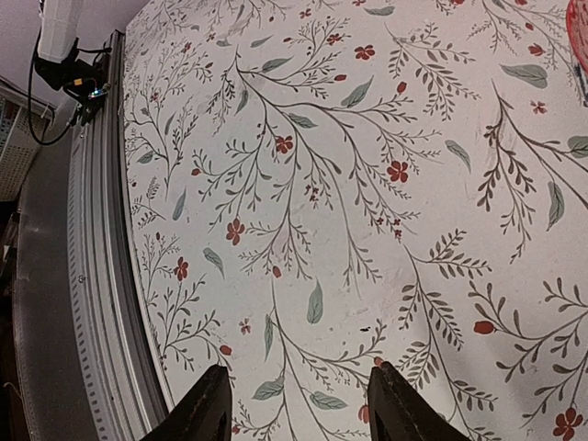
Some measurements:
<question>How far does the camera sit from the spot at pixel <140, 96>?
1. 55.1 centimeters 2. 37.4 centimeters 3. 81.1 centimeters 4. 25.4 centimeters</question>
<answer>2</answer>
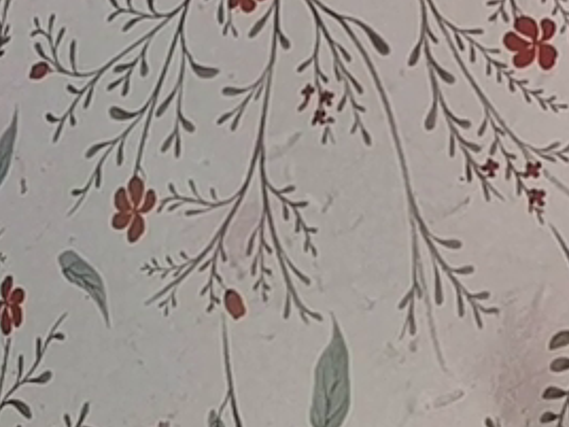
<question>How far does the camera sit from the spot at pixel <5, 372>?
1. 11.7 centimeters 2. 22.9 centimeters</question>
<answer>2</answer>
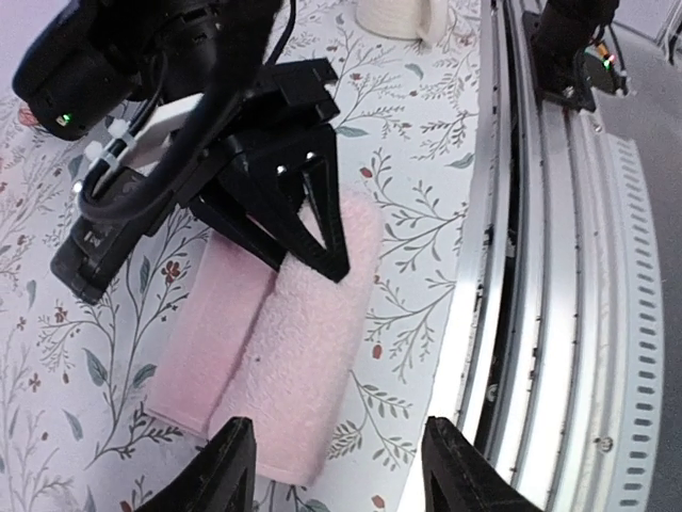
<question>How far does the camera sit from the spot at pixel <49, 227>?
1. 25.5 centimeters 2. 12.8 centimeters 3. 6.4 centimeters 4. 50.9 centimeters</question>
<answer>1</answer>
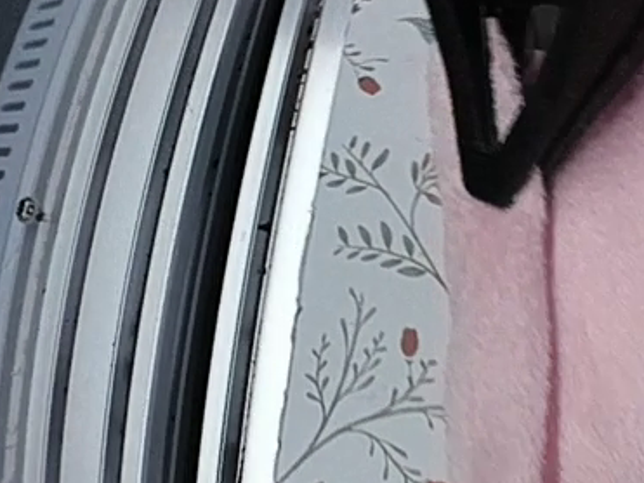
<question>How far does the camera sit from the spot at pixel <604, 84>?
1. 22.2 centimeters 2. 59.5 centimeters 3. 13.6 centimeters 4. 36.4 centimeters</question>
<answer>3</answer>
